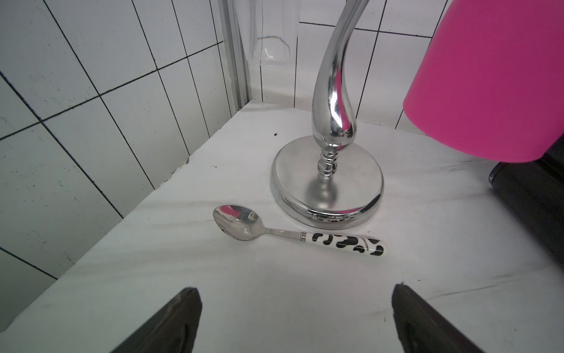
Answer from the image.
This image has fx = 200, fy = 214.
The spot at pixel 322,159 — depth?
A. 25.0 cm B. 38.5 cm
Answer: A
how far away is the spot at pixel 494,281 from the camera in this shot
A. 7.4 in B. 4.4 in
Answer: A
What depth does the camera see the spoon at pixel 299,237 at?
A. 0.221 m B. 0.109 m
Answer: A
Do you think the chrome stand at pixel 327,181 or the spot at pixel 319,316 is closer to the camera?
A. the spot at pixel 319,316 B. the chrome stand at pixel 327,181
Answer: A
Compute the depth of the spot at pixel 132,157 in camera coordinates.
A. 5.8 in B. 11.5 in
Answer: B
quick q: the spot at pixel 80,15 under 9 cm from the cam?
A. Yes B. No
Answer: B
